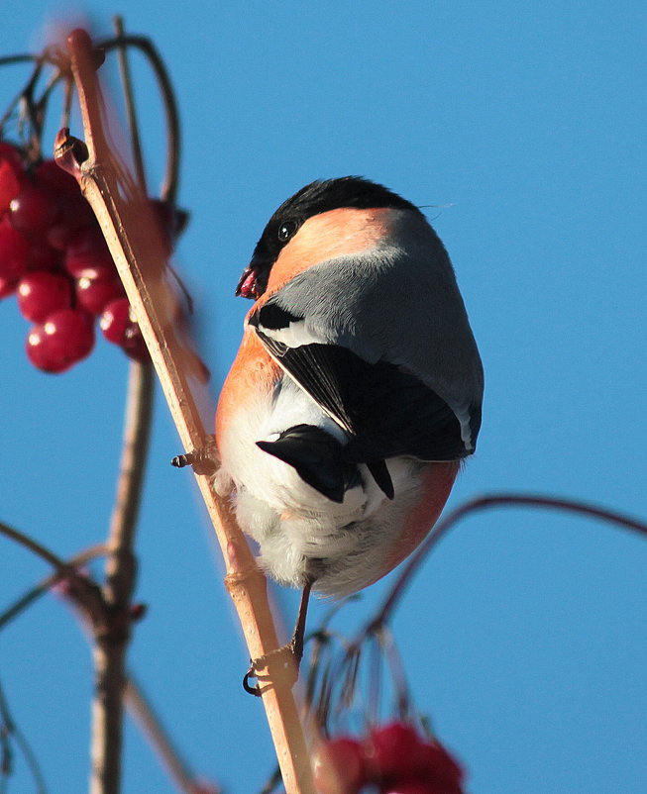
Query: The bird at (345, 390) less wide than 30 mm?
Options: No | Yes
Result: No
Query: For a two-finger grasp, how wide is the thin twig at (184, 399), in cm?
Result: 0.8 cm.
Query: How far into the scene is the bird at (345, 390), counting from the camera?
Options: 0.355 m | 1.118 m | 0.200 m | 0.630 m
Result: 0.355 m
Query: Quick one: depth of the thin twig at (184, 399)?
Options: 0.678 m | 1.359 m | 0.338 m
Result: 0.338 m
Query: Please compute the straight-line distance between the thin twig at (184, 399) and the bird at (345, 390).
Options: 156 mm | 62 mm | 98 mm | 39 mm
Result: 39 mm
